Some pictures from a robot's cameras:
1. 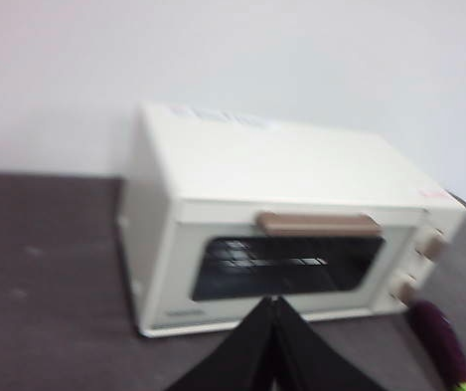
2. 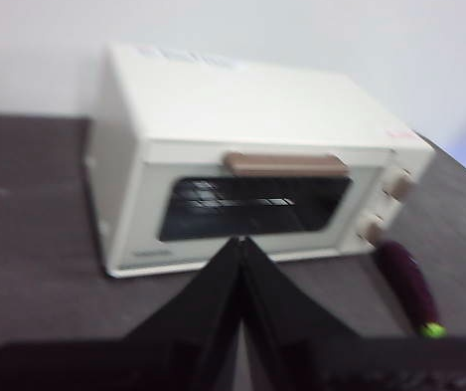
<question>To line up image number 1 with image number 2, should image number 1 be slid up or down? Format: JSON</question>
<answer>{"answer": "up"}</answer>
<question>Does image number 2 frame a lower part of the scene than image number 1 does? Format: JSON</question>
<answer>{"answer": "yes"}</answer>
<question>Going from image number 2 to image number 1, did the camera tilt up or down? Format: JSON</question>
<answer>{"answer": "up"}</answer>
